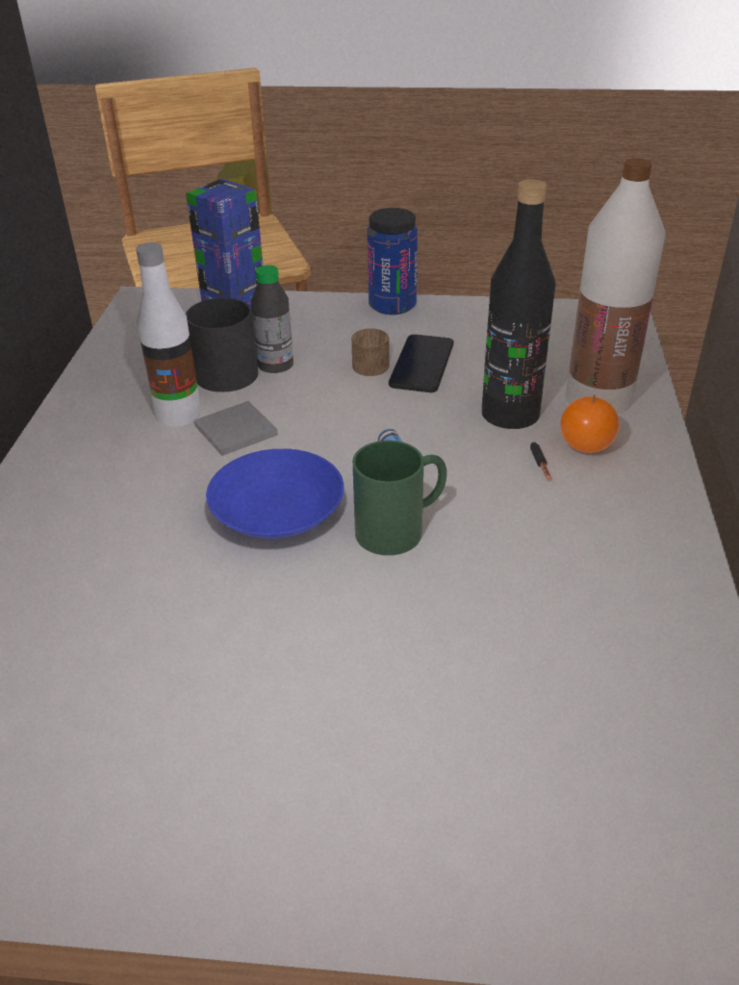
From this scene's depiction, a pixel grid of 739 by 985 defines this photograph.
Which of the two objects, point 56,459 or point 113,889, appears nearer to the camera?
point 113,889

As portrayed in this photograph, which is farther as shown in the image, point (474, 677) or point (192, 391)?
point (192, 391)

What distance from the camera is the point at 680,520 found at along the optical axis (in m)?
1.017

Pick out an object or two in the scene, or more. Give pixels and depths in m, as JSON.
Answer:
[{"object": "mug", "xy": [222, 346], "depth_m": 1.197}]

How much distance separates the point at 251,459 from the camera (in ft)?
3.513

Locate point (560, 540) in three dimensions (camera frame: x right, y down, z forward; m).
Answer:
(0.209, 0.052, 0.995)

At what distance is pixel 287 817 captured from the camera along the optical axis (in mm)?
740

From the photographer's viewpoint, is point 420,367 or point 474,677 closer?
point 474,677

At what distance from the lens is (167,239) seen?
249.3 cm

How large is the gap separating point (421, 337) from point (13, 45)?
687 millimetres

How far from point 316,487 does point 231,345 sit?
264 mm

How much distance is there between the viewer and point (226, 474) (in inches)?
41.40

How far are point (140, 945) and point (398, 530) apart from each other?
0.459 metres

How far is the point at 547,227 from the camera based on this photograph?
3.657 metres

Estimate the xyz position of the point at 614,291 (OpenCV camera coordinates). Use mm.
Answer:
(288, -236, 1074)

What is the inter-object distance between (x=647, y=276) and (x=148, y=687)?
71.8 cm

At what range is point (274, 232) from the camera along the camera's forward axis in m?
2.522

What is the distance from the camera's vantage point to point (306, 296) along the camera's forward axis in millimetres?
1457
